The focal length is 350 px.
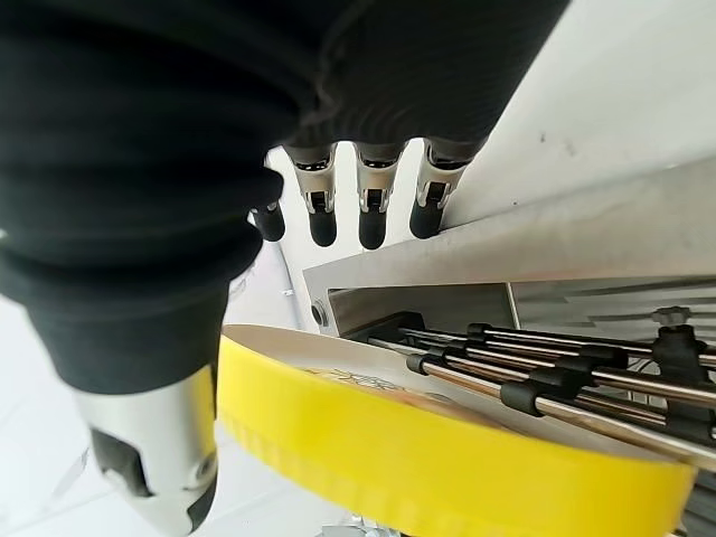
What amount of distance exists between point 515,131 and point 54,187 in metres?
0.133

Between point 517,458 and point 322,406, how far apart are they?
0.052 meters

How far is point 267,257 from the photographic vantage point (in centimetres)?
45.6

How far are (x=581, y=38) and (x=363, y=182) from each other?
0.253 ft

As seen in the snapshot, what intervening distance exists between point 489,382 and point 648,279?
0.072 metres

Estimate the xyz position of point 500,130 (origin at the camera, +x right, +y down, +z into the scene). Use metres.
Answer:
(0.058, -0.057, 0.130)

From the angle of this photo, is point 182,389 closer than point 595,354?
Yes

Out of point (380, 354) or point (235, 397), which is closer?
point (235, 397)

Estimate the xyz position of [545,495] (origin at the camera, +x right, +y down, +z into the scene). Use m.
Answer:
(0.048, 0.049, 0.083)

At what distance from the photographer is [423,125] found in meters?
0.080

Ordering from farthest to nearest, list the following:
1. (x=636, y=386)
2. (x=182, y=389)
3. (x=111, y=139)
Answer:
(x=636, y=386) → (x=182, y=389) → (x=111, y=139)

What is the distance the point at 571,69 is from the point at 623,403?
0.337 feet

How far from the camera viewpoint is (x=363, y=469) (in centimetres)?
9.5

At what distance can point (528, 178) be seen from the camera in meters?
0.125

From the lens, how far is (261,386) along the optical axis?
119 mm

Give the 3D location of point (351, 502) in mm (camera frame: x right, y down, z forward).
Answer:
(3, 58, 96)

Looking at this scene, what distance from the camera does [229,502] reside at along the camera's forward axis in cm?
46.9

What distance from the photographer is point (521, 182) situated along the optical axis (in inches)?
5.06

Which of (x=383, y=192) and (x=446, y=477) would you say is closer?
(x=446, y=477)

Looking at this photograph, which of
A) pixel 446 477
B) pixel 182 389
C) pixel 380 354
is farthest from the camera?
pixel 380 354

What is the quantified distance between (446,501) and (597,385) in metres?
0.072

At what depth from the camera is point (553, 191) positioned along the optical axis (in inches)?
4.63

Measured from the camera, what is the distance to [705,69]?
7.3 centimetres
